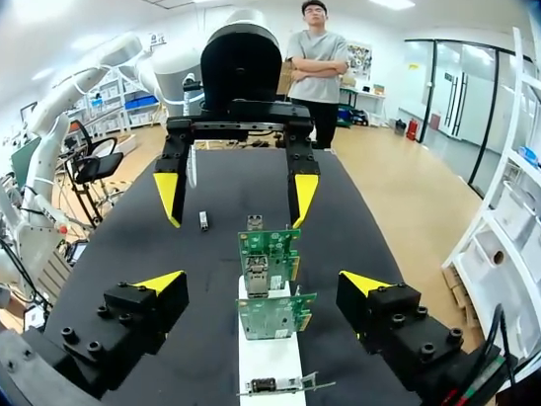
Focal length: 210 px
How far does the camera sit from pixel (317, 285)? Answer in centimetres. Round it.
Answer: roughly 31 cm
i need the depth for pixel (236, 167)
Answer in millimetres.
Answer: roughly 630 mm
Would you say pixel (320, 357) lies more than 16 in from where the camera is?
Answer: no
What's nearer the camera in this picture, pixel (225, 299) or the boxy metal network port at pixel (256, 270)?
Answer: the boxy metal network port at pixel (256, 270)
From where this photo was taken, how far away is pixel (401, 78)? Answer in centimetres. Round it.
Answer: roughly 327 cm
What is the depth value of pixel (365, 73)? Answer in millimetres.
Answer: roughly 3351 mm
